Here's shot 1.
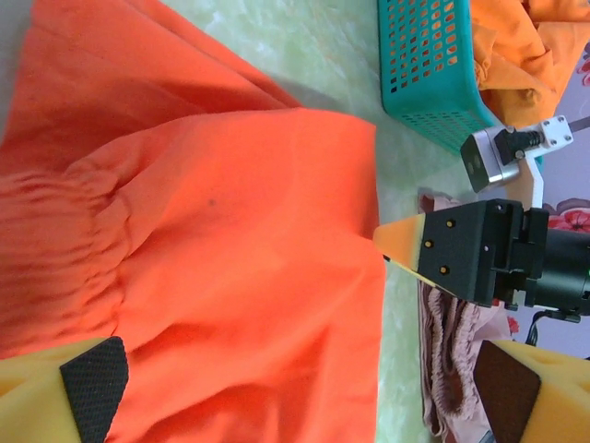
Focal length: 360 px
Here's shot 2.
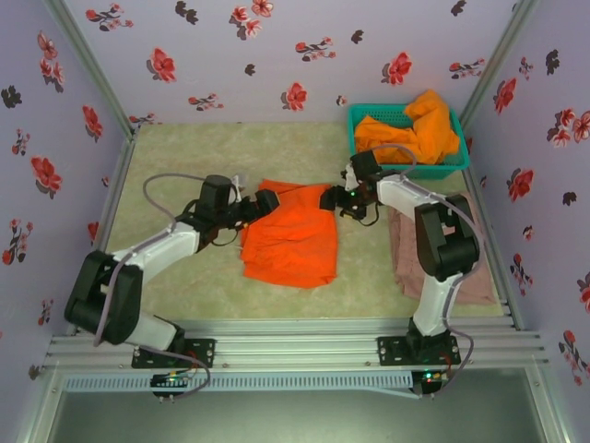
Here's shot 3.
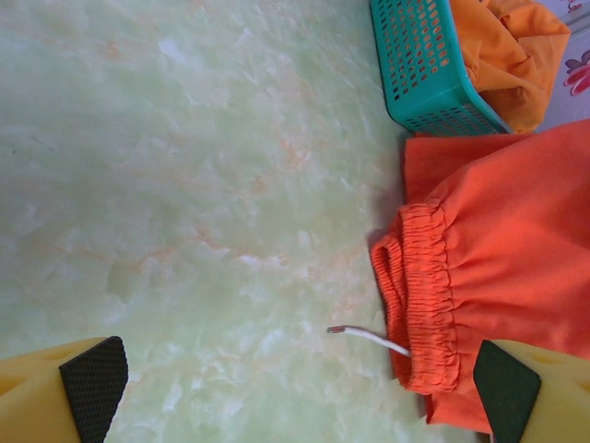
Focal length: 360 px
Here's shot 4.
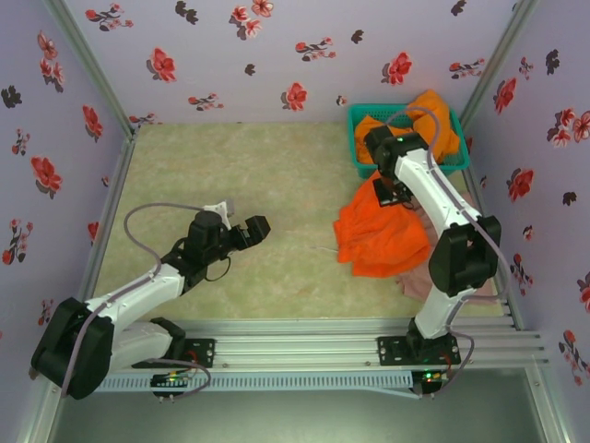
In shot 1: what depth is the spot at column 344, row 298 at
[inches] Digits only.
9.9
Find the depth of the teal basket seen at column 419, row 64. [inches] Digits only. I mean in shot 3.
16.0
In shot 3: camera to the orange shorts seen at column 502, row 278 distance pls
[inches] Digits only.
12.6
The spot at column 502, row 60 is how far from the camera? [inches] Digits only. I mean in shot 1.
15.4
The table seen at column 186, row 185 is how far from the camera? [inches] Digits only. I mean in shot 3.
8.8
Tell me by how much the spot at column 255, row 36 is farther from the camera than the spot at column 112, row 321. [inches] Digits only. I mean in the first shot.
4.9
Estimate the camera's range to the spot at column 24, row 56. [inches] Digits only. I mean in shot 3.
6.9
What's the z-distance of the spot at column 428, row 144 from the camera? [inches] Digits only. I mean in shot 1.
19.5
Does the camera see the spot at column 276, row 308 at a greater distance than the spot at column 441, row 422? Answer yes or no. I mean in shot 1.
No.
